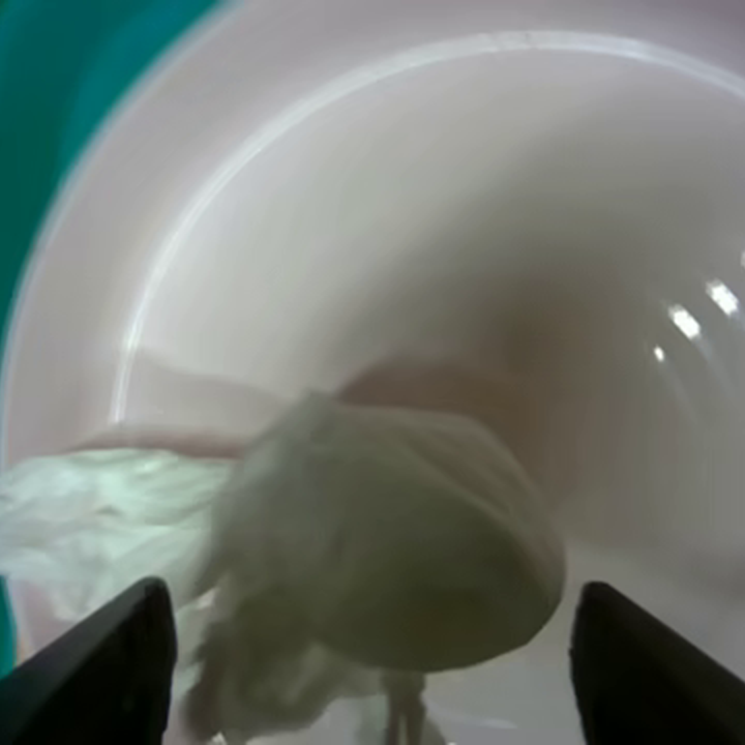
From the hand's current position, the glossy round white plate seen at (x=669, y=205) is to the right.
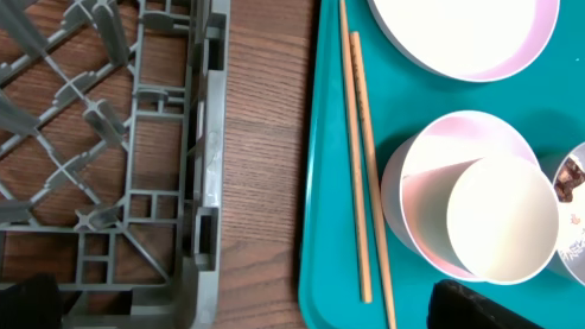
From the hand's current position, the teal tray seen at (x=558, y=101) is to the right.
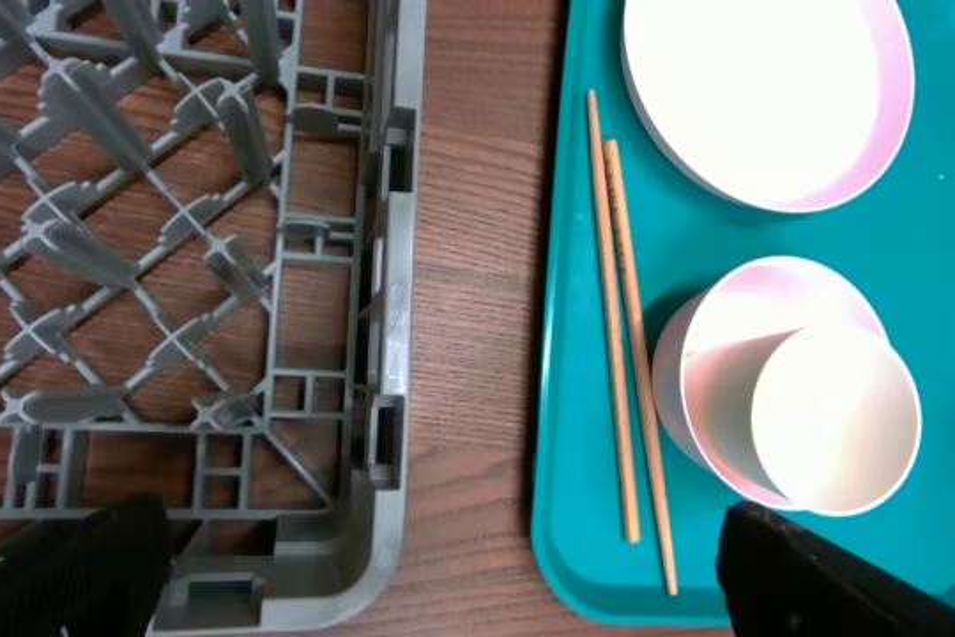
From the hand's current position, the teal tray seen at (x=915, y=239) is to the right.
